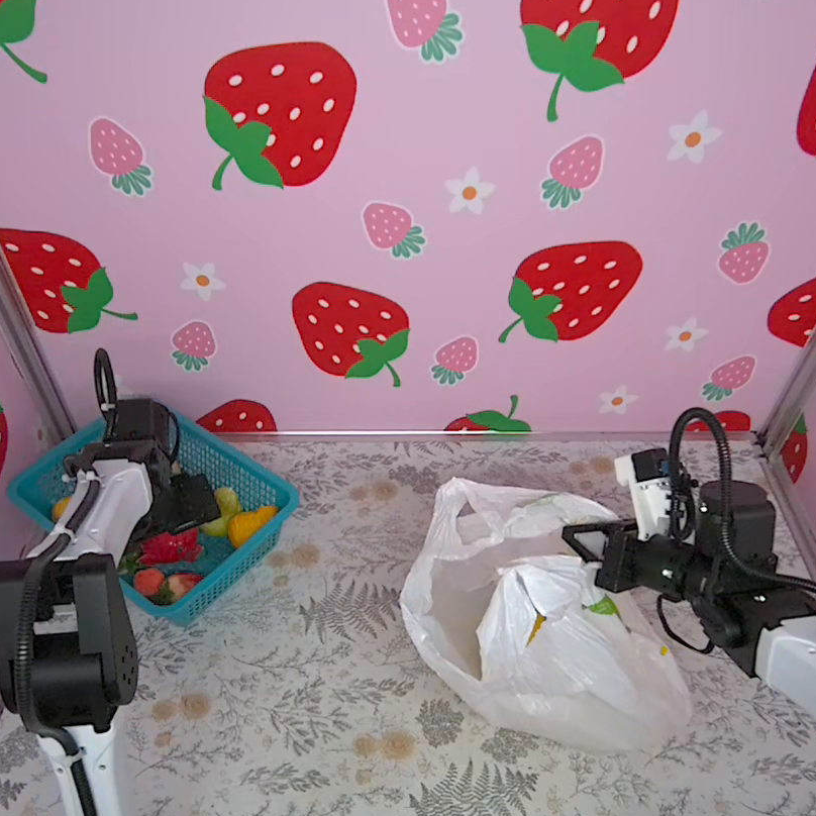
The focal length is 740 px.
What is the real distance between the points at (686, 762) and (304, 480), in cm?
67.5
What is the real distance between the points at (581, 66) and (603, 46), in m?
0.029
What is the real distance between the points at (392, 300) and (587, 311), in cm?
29.2
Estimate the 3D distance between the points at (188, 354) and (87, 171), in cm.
30.3
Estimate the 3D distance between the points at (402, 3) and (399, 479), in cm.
63.3
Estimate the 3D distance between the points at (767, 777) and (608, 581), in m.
0.363
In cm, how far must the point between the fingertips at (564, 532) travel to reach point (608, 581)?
10.7
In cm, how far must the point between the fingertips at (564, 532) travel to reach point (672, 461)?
15.8
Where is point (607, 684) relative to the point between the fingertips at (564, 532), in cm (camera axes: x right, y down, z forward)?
2.8, 15.7, -7.3
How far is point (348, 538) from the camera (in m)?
1.111
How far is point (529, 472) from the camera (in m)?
1.204
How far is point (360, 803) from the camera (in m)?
0.862
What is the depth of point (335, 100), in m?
0.877
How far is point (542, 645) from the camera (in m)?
0.724
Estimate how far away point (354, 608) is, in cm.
102.8
